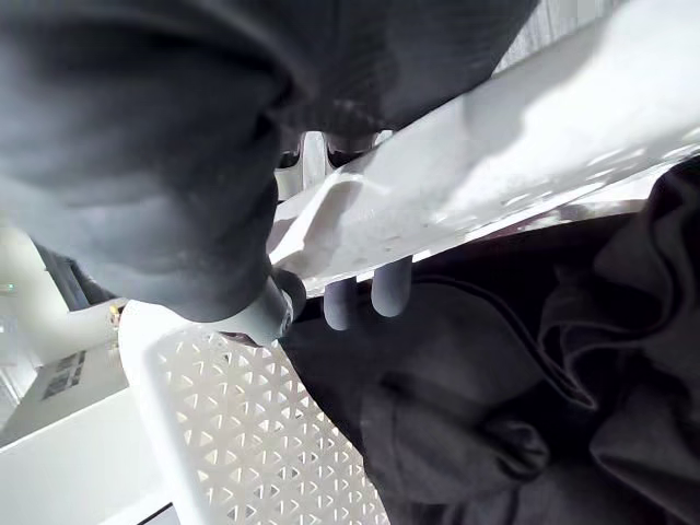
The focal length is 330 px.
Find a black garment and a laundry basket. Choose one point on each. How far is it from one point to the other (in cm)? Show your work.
Black garment: at (451, 448), depth ≈ 17.5 cm
Laundry basket: at (248, 453), depth ≈ 18.5 cm
Gap in the image plane ≈ 11.0 cm
Depth gap = 18.5 - 17.5 = 1.0 cm
Straight-line distance = √(gap in the image plane² + depth gap²) = √(11.0² + 1.0²) = 11.0 cm
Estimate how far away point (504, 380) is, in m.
0.17
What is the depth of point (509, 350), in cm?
17.7
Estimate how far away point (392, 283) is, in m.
0.14
